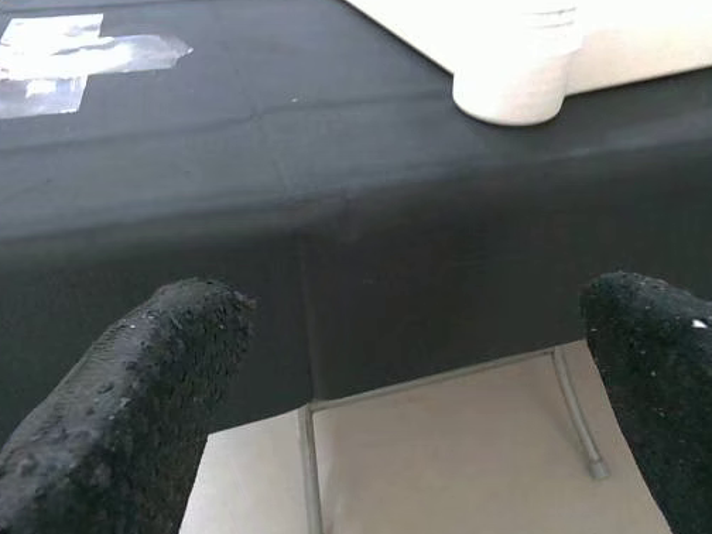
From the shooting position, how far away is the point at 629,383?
0.084 meters

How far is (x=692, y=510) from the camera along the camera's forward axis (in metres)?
0.072

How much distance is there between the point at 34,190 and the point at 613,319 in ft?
0.684

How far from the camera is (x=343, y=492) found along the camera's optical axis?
0.897 metres

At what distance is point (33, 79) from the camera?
0.939ft

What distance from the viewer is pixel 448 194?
0.735ft

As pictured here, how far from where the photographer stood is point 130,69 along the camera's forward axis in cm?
29.9

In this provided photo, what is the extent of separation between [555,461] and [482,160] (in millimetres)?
827

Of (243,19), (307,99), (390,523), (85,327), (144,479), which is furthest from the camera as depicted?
(390,523)

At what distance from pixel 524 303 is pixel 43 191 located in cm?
20.4

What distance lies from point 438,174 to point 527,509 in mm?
792

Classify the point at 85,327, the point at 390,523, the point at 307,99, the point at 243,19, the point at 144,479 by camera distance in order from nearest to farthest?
the point at 144,479 → the point at 85,327 → the point at 307,99 → the point at 243,19 → the point at 390,523

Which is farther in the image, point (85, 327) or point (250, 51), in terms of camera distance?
point (250, 51)

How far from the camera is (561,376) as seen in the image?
3.411ft

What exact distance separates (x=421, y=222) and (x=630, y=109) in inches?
5.08

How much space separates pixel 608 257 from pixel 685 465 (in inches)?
7.96

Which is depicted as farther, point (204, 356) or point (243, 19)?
point (243, 19)

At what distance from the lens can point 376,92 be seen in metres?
0.281

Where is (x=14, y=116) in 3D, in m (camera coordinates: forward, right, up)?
(0.257, -0.154, 0.068)

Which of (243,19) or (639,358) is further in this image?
(243,19)

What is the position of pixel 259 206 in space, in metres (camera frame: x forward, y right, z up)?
(0.214, -0.036, 0.022)

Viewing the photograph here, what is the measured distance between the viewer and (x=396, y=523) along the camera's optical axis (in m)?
0.862

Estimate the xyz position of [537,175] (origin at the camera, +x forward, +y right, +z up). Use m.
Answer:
(0.229, 0.074, 0.037)
